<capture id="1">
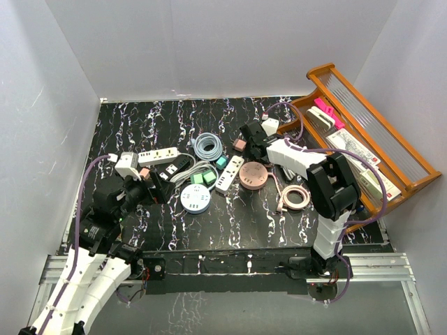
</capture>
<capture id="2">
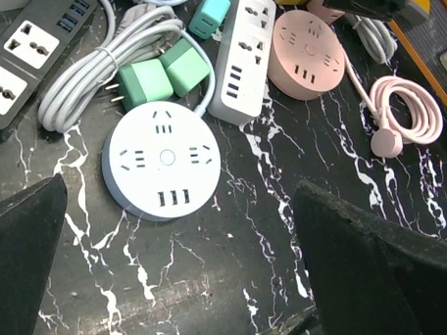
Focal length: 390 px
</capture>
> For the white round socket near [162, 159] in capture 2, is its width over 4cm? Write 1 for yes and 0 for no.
1
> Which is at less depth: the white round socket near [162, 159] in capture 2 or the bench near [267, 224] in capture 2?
The white round socket.
